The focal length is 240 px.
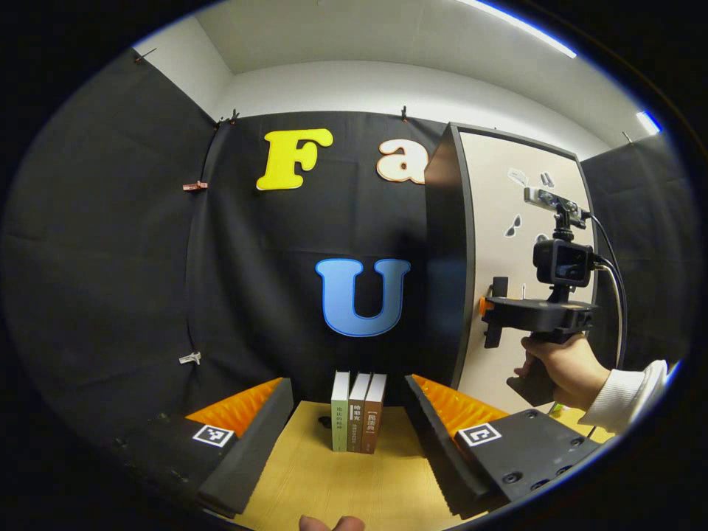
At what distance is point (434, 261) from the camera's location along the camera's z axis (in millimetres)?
616

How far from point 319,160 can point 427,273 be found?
0.600 m

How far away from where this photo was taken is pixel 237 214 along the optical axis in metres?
0.732

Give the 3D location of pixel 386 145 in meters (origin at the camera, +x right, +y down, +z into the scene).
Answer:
(0.133, -0.537, 0.816)

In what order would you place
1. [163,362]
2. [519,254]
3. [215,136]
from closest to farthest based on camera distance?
[519,254]
[163,362]
[215,136]

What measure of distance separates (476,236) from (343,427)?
58.7 cm

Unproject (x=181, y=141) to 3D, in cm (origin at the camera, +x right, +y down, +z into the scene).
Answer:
(-57.8, -48.2, 52.8)

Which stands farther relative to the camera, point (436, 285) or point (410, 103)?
point (410, 103)

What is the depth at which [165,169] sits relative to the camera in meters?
0.497

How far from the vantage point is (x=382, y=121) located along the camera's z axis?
0.823 m

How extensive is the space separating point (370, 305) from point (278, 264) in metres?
0.356

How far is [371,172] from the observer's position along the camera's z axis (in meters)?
0.811

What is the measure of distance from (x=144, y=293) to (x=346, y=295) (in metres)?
0.653

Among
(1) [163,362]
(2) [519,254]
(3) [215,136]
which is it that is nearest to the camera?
(2) [519,254]

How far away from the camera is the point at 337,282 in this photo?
0.794 metres

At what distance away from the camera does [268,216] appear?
30.15 inches

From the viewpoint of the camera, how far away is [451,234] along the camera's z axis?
1.537 feet

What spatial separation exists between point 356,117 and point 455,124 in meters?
0.596

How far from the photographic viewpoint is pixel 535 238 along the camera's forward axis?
35.5cm

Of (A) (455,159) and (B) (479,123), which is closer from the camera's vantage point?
(A) (455,159)

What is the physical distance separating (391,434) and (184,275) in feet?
3.002

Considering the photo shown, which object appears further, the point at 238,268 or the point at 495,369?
the point at 238,268

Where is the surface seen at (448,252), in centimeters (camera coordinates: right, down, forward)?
(21.0, -3.3, 49.3)
